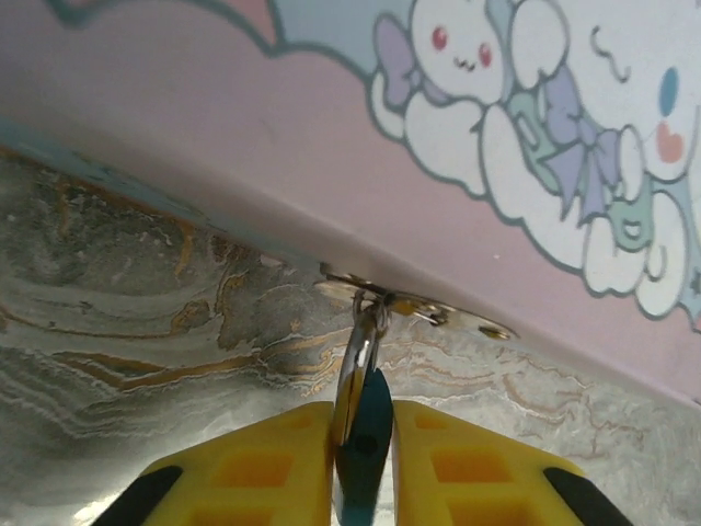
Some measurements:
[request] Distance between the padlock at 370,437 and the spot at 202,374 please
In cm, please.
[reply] 4.9 cm
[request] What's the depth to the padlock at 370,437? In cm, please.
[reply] 7.8 cm
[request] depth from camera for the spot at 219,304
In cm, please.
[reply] 10.7 cm
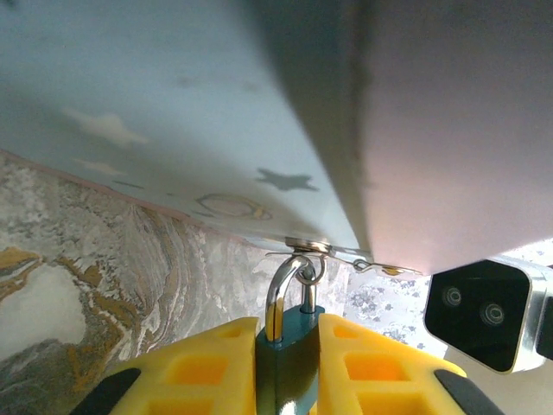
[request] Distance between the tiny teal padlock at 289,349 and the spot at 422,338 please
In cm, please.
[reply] 63.4 cm
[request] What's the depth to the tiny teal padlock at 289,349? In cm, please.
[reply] 8.1 cm
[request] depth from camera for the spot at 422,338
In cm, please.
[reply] 62.2 cm
